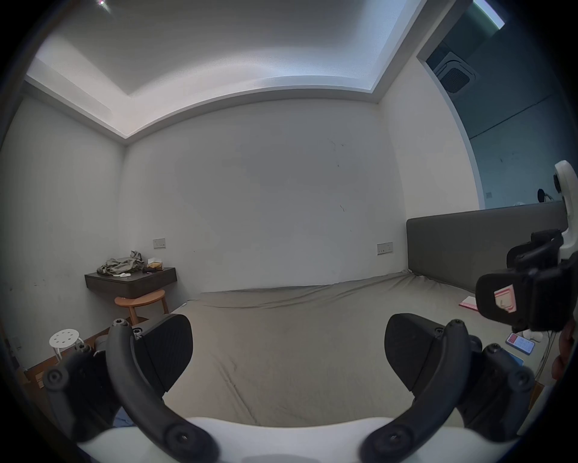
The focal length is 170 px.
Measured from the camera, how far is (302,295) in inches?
47.94

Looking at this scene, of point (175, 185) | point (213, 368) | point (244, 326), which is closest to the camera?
point (213, 368)

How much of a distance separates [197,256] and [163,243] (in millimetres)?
433

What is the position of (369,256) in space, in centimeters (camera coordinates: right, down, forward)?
(72.5, 21.5, 143.2)

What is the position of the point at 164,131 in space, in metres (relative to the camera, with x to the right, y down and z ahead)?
(-1.458, -1.177, 1.422)

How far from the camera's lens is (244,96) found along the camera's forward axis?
1309mm

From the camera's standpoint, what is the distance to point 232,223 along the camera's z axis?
1.430 m

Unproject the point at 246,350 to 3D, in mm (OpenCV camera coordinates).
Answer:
(-185, 511, 611)

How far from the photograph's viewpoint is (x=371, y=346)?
544 mm

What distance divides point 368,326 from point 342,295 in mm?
439

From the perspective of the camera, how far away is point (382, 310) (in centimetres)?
81.2

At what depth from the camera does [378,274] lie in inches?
56.26

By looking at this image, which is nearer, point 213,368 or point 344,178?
point 213,368

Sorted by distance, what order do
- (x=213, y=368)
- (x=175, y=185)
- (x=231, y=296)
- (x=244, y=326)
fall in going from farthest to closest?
1. (x=175, y=185)
2. (x=231, y=296)
3. (x=244, y=326)
4. (x=213, y=368)

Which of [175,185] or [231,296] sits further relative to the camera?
[175,185]

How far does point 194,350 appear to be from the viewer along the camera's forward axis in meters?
0.578

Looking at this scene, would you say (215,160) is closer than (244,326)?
No

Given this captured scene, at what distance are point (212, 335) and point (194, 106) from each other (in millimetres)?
2011

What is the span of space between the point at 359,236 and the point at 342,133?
39.57 inches

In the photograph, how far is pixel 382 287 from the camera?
1149mm

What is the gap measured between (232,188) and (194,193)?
39.9 cm

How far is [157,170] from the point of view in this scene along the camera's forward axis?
1421 millimetres

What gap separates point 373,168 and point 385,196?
0.982ft
